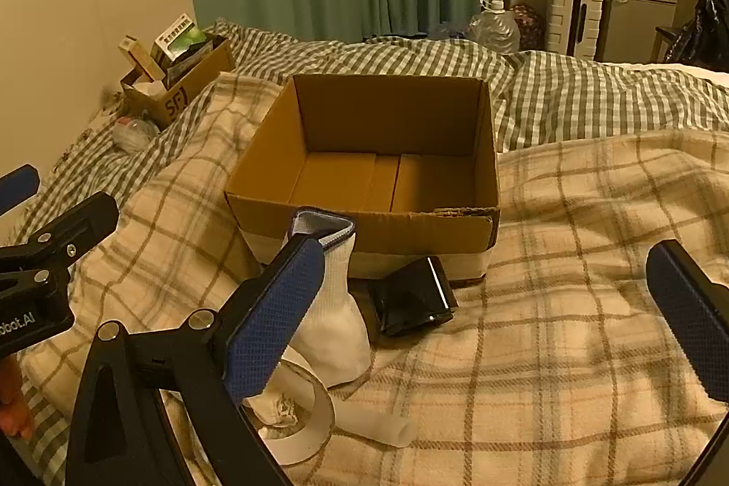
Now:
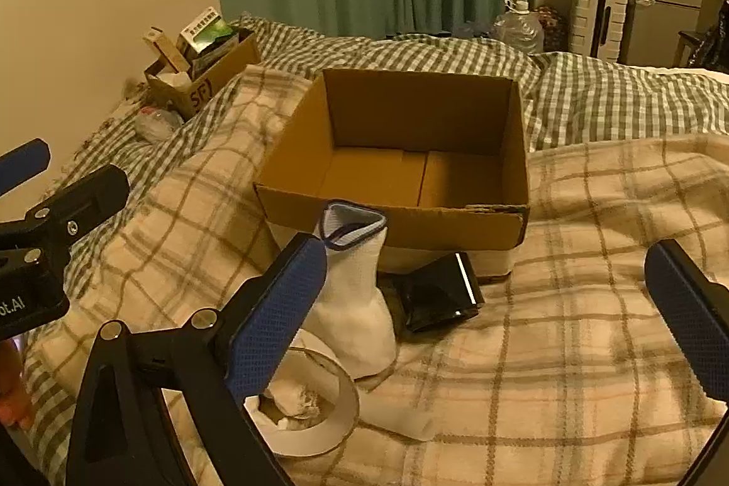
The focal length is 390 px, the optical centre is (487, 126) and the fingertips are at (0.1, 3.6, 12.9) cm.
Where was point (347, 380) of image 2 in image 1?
[321, 388]
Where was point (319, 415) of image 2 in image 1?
[297, 423]
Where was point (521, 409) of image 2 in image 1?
[497, 413]
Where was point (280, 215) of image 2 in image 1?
[252, 224]
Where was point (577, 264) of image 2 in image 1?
[552, 265]
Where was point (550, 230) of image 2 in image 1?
[524, 231]
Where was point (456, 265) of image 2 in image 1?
[428, 269]
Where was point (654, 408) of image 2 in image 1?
[633, 409]
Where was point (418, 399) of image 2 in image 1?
[394, 405]
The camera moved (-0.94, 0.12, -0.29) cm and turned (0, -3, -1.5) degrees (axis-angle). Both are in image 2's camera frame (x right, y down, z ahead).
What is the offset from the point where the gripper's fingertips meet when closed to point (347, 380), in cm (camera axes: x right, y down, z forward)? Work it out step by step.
Match in image 1: (321, 388)
Lens distortion: too large to triangulate
Depth by eye ≈ 18.3 cm
Right of the camera ≈ -8.3 cm
Down from the camera ≈ 15.0 cm
From the fingertips = (right, down, depth) − fingertips = (-8.3, 15.0, 18.3) − (0.1, 3.6, 12.9) = (-8.4, 11.4, 5.4) cm
Between the fingers? no
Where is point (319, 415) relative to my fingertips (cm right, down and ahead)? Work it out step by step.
Match in image 1: (297, 423)
Lens distortion: too large to triangulate
Depth by eye ≈ 18.2 cm
Right of the camera ≈ -10.9 cm
Down from the camera ≈ 18.7 cm
From the fingertips = (right, down, depth) − fingertips = (-10.9, 18.7, 18.2) − (0.1, 3.6, 12.9) = (-11.0, 15.1, 5.3) cm
Between the fingers? no
